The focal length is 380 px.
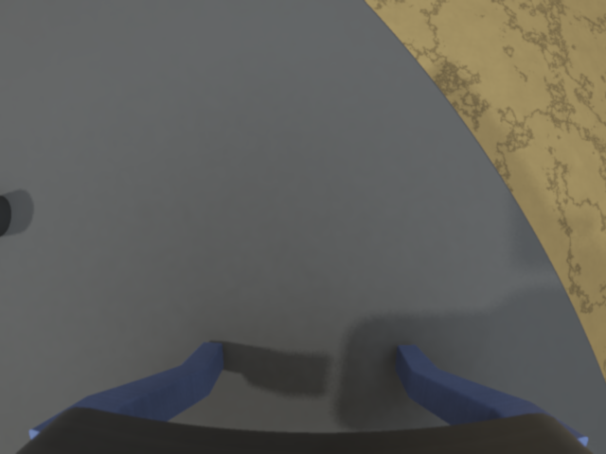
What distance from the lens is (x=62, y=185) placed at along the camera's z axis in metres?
0.15

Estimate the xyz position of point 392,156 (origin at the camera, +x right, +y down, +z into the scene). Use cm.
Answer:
(3.6, -2.9, 14.9)

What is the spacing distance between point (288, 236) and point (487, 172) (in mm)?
89

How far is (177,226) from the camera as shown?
5.81 inches

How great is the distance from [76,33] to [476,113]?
930 mm

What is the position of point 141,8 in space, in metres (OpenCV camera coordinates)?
(-0.081, -0.109, 0.156)

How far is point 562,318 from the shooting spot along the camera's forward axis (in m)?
0.14

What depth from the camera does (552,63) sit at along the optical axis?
886mm

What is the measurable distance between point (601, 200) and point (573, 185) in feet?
0.39

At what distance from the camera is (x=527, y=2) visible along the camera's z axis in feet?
2.96

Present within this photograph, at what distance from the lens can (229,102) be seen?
152mm

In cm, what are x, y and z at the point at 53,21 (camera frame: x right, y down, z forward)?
(-13.8, -11.3, 15.7)

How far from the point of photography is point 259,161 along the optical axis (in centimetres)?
14.9

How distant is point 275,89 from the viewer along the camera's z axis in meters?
0.15

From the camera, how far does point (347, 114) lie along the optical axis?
0.15 meters

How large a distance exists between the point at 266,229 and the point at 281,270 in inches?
0.66
